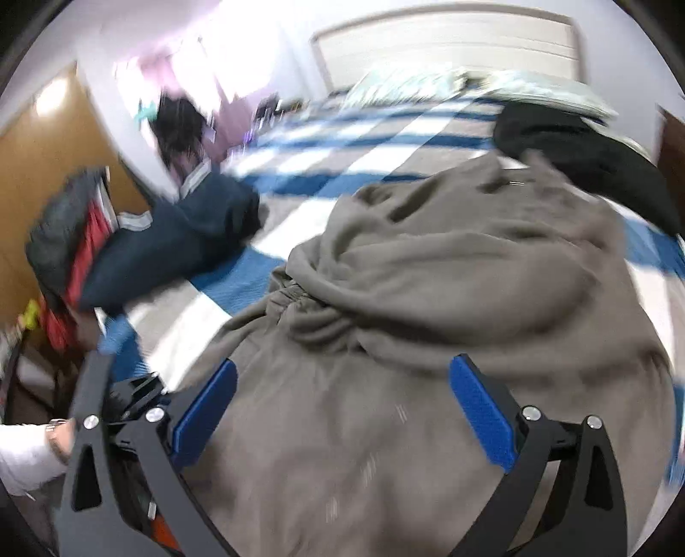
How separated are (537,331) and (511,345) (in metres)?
0.031

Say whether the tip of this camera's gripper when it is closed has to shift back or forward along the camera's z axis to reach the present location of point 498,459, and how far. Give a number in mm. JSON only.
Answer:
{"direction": "back", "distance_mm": 72}

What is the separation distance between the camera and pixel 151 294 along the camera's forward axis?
1.747 feet

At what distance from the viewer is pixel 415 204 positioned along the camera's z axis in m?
0.384

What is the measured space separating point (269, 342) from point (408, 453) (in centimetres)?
18.8

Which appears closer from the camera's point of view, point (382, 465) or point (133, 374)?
point (382, 465)

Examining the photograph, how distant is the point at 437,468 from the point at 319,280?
0.228 metres

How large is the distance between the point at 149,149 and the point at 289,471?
308.2 cm

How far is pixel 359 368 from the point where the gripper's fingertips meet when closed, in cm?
11.2

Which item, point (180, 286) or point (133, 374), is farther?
point (180, 286)

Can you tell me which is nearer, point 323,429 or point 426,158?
point 323,429

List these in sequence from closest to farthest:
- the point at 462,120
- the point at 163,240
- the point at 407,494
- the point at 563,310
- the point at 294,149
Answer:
the point at 407,494 < the point at 563,310 < the point at 163,240 < the point at 462,120 < the point at 294,149

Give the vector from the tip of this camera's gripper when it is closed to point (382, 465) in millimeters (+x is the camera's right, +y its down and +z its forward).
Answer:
(29, 100, 36)

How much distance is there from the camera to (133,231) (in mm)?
545

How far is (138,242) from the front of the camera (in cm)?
50.8

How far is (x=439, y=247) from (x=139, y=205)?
2.464 metres

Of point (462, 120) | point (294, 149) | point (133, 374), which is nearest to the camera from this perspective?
point (133, 374)

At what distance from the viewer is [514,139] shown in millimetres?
465

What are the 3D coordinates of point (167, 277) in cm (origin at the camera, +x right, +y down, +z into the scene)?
(-42.8, -2.5, 53.3)

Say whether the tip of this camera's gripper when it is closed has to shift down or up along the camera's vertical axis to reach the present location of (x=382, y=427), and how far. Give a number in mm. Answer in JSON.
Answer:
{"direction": "down", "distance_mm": 77}

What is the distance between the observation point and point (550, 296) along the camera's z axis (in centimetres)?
20.2

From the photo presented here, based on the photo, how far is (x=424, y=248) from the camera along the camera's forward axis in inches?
11.23

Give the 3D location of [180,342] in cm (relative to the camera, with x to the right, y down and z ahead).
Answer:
(-28.1, 9.5, 38.3)

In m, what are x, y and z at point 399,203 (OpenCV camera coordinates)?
(0.086, -0.128, 0.380)

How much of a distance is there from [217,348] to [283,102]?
2.505 m

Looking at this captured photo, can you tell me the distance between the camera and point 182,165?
7.732 feet

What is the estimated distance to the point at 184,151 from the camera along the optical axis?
7.325 ft
